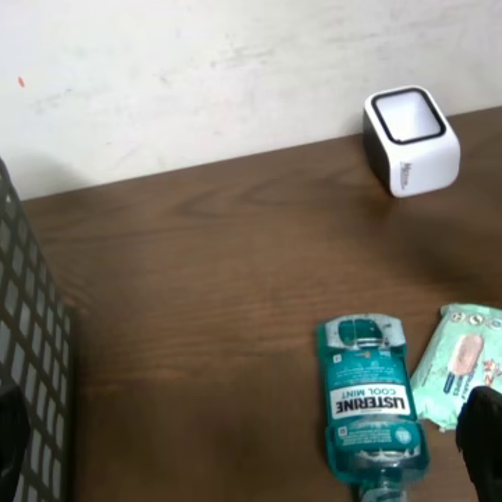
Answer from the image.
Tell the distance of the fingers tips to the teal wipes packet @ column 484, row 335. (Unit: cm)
34.6

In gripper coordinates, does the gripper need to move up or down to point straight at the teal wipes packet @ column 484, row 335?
down

